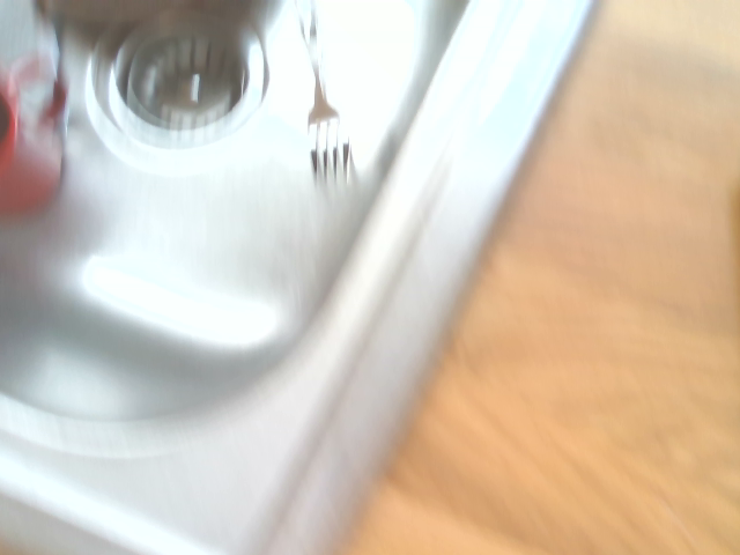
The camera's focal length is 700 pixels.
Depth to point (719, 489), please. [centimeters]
Approximately 25.2 cm.
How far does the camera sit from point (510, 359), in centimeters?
Approximately 25.9 cm.
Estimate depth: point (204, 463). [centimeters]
Approximately 26.1 cm.
